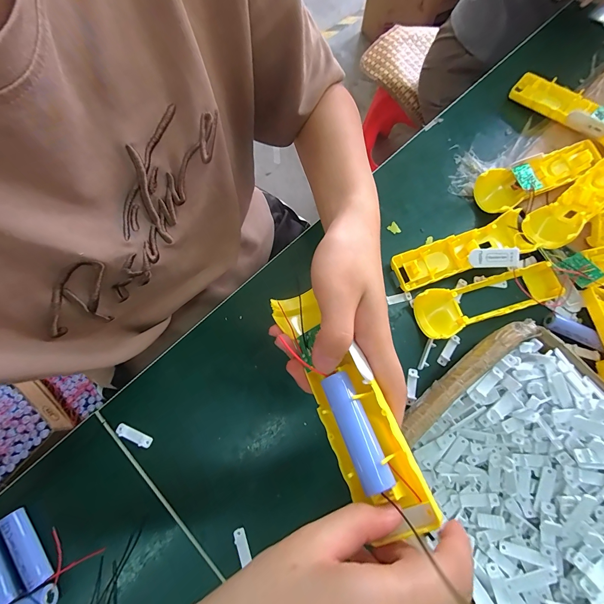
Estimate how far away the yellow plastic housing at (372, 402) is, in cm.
19.6
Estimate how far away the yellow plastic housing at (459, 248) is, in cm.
35.5
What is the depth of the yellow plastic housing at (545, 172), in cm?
38.7
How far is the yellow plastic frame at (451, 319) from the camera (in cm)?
34.8
